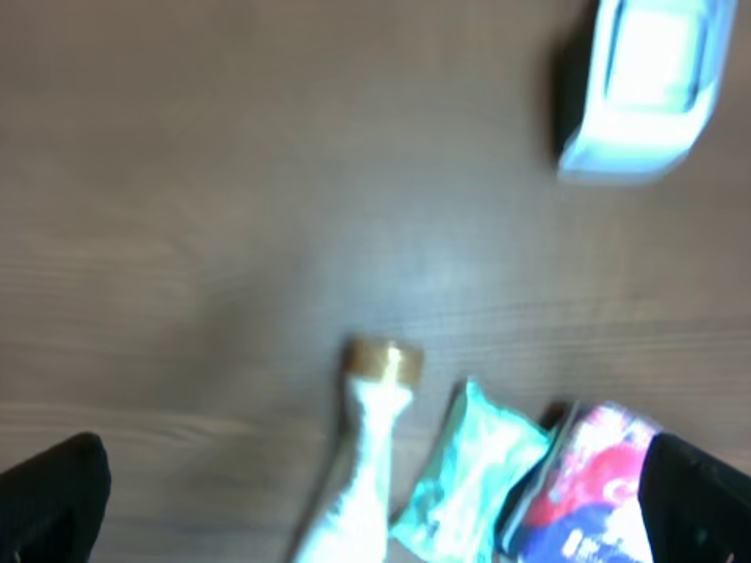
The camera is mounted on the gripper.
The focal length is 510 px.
1. I need to know whether the gold cap at 382,360 is less than 0.34 m from the hand's fingertips.
Yes.
